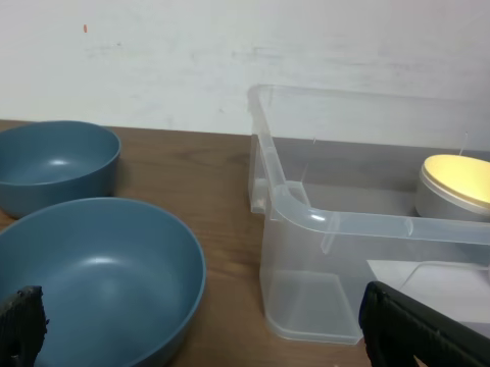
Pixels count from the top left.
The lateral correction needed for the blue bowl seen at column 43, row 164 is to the left.
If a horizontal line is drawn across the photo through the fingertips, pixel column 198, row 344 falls below it.
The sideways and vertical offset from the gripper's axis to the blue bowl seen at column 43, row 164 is 8 inches to the left and 4 inches down.
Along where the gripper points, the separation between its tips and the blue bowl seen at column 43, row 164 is 14 inches.
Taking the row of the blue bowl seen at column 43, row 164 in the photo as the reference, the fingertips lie below it.
